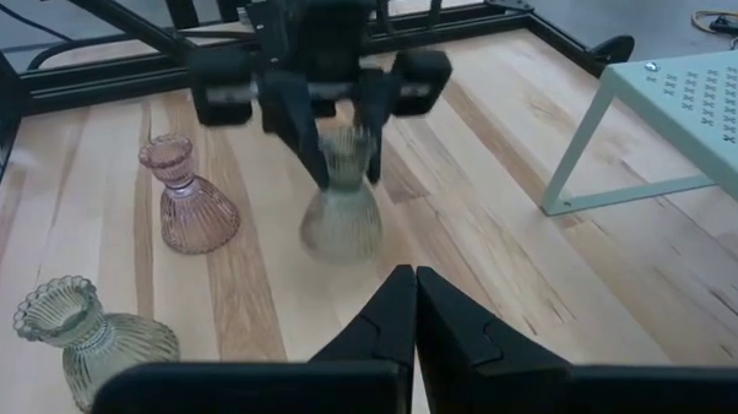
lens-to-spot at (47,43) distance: 54.8 centimetres
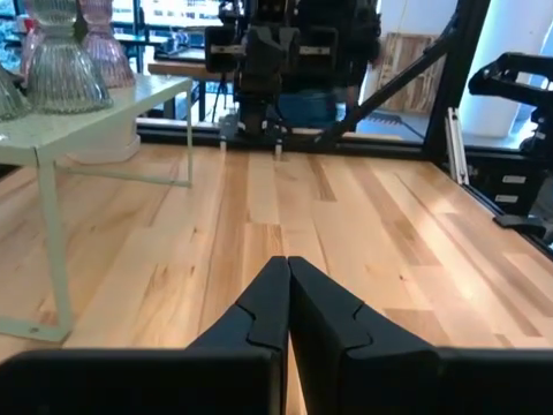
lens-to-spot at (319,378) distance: 7.3 centimetres
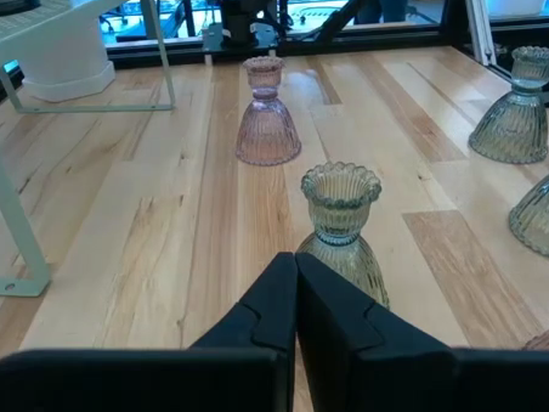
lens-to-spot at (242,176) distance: 38.1 centimetres
